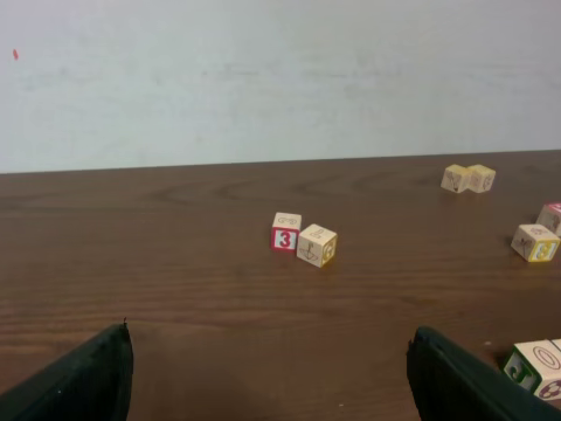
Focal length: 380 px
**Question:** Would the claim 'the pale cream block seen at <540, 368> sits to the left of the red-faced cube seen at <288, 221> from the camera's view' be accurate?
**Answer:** no

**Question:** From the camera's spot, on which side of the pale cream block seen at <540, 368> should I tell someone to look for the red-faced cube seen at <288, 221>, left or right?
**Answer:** left

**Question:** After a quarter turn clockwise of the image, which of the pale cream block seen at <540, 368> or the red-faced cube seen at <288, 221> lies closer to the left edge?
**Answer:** the pale cream block

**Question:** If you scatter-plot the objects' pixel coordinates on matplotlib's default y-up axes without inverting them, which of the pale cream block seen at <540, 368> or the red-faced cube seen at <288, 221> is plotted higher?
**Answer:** the pale cream block

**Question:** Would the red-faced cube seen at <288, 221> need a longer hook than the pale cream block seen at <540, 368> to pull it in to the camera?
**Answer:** yes

